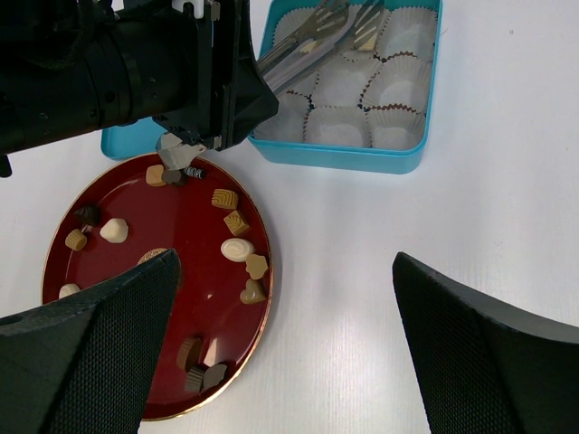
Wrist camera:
<question>How far to the left or right of where the gripper is pointing is the red plate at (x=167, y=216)?
(A) right: 15.0 cm (B) left: 15.0 cm</question>
<answer>(B) left: 15.0 cm</answer>
<question>fingertips to the red plate, forward component along the gripper's axis only?
(A) 38.2 cm (B) 19.8 cm (C) 73.4 cm</question>
<answer>(B) 19.8 cm</answer>
